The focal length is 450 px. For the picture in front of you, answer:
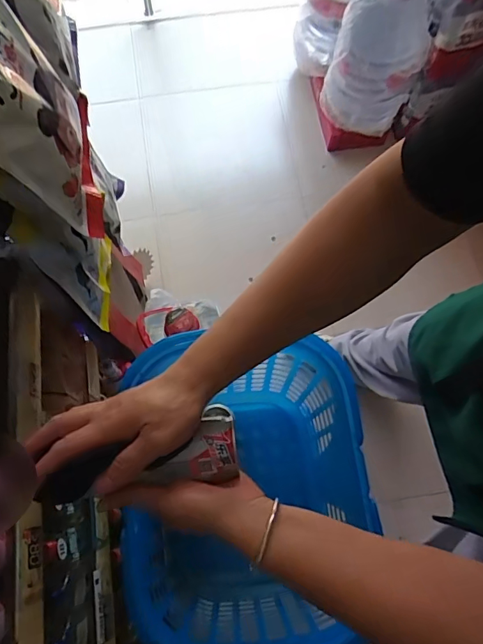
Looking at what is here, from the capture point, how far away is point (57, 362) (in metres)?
0.696

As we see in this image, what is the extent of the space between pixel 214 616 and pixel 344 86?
1510 mm

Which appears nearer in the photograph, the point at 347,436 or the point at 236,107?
the point at 347,436

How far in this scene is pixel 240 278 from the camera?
1.546 metres

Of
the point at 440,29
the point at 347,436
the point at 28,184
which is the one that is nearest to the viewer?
the point at 28,184

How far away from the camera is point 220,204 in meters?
1.608

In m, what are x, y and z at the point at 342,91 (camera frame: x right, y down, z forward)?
(0.314, -0.709, 1.533)

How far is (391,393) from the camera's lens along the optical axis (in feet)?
3.560

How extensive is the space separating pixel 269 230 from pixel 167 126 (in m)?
0.617

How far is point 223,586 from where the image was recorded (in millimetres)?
705

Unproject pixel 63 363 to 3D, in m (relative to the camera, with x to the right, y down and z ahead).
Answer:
(-0.290, 0.072, 0.716)

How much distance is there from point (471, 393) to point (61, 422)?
0.525m

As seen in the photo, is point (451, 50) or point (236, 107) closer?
point (451, 50)

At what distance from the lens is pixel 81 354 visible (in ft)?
2.675

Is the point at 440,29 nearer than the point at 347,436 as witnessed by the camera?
No

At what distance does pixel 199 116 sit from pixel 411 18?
771 millimetres

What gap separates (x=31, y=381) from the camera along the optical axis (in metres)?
0.532

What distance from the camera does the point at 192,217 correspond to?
1.551 m

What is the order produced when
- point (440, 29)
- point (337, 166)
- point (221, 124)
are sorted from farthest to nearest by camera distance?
1. point (221, 124)
2. point (337, 166)
3. point (440, 29)

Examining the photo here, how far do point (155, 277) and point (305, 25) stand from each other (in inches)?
40.59

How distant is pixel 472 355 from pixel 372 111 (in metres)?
1.205

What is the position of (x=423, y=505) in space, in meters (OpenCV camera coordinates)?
(0.523, 0.537, 1.248)

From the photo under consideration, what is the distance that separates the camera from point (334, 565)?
0.313m
